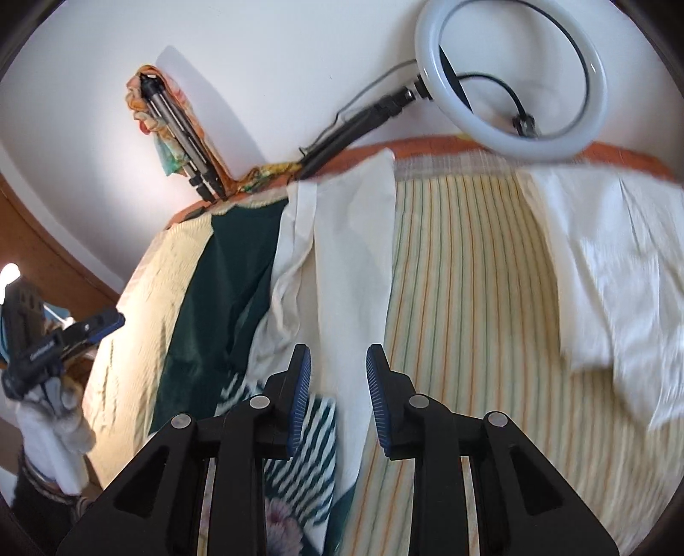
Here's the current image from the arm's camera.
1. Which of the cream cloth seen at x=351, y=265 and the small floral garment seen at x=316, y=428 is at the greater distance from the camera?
cream cloth
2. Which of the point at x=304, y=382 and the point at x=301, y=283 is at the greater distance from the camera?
point at x=301, y=283
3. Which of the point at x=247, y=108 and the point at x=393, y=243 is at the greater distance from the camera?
point at x=247, y=108
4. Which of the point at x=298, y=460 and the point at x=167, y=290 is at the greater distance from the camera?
point at x=167, y=290
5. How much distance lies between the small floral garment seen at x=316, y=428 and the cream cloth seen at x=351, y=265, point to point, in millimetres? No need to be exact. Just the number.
126
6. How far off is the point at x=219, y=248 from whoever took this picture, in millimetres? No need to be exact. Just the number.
319
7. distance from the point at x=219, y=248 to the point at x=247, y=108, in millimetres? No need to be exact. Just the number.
240
